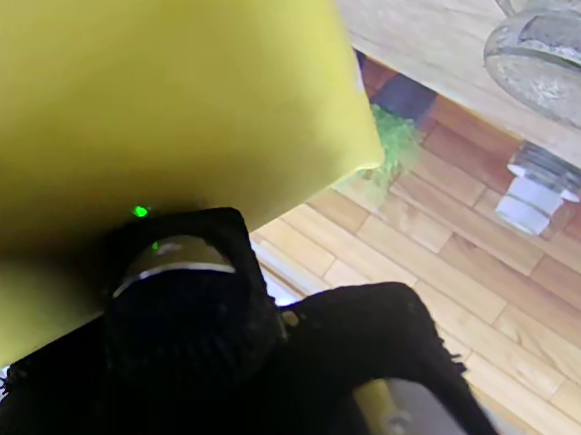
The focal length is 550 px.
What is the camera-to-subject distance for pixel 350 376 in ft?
0.220

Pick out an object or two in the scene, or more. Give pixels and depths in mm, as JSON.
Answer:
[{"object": "yellow label", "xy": [86, 37], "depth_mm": 66}]

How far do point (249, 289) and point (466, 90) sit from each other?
0.401 metres

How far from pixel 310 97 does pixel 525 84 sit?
15.9 centimetres

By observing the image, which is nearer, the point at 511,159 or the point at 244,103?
the point at 244,103

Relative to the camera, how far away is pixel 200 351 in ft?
0.215

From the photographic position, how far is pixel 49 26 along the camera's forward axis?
0.063 m

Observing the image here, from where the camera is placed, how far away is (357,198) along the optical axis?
59.7 cm

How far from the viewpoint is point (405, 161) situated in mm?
598

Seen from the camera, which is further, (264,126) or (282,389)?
(264,126)

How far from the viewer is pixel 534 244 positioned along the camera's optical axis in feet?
1.901

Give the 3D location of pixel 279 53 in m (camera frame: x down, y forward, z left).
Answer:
(-0.024, 0.082, 0.002)

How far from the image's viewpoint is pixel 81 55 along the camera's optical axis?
0.067m

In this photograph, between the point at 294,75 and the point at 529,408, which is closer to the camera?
the point at 294,75

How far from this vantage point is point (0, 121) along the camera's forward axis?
0.220ft

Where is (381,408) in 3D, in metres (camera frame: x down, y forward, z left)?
(0.021, 0.064, -0.009)

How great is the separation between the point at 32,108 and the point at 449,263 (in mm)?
547
